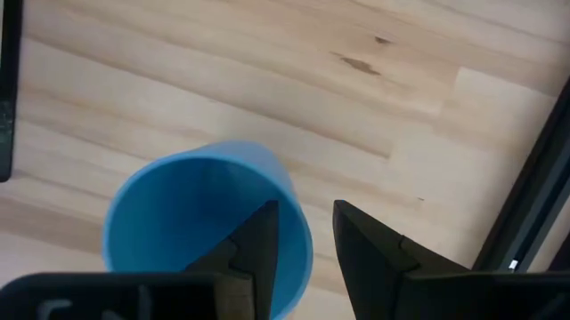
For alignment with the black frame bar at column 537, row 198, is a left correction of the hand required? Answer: No.
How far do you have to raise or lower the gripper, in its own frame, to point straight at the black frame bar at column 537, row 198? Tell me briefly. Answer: Move the gripper 4.0 cm down.
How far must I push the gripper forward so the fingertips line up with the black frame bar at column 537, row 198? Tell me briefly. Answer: Around 8.5 cm forward.
